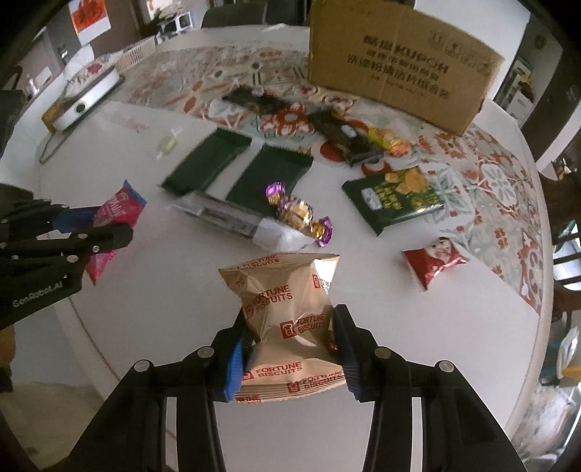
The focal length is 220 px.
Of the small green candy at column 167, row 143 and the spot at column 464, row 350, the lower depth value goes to the spot at column 464, row 350.
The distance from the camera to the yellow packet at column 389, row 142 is 19 cm.
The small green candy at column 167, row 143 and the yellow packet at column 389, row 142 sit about 24 cm from each other.
